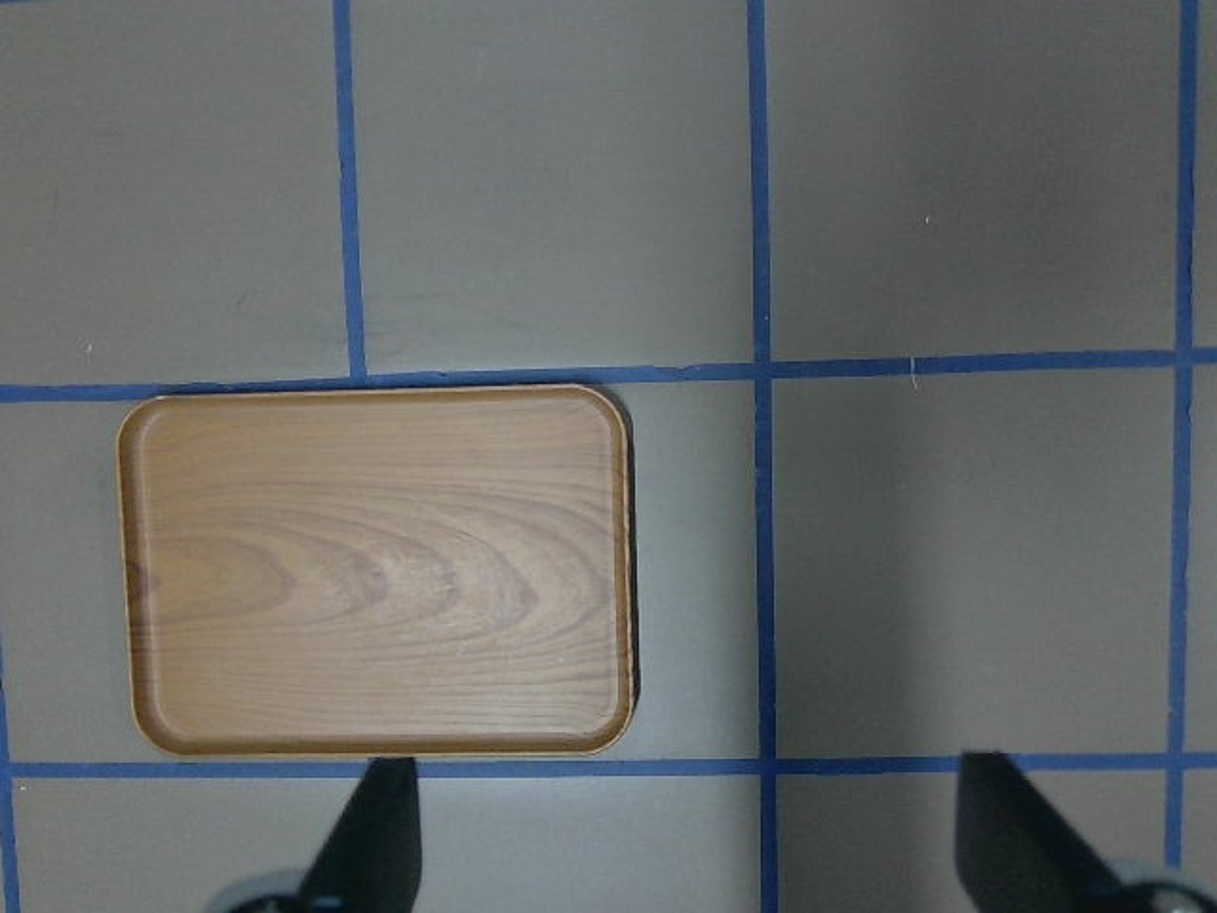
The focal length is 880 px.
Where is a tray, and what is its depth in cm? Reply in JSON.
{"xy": [371, 573], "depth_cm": 53.8}
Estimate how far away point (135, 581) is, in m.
0.545
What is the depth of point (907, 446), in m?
0.519
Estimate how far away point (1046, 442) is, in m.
0.515
